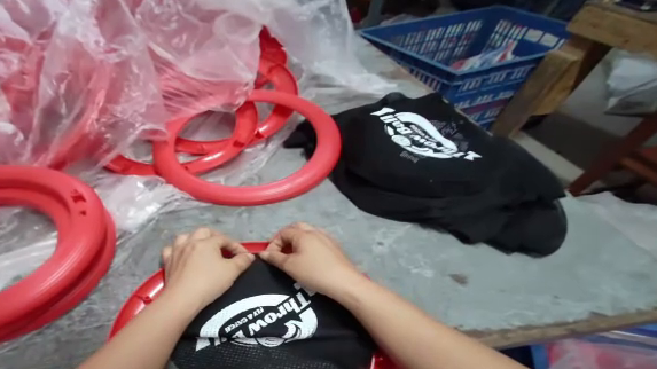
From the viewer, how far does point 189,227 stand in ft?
1.51

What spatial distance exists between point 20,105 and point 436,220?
59.8 cm

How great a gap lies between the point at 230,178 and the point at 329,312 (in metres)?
0.31

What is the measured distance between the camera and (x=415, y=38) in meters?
1.94

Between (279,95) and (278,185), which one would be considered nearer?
(278,185)

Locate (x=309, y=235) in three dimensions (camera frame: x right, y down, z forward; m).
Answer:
(-0.018, 0.069, 0.369)

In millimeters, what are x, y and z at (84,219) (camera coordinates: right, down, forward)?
(-269, 47, 355)

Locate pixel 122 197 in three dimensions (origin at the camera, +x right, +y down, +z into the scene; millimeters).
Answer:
(-288, 20, 469)

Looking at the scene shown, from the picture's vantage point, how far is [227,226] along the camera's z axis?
0.47 meters

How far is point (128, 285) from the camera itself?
373 millimetres

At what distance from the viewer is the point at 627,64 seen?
2321mm

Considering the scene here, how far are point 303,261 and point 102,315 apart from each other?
0.24 meters

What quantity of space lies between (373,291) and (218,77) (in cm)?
52.1

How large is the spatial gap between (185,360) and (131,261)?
0.18m

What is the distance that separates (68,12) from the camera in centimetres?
59.1

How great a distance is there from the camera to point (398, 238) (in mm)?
489

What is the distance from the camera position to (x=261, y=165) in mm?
589

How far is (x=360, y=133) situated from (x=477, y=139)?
0.569ft

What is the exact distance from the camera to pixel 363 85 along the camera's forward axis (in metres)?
0.78
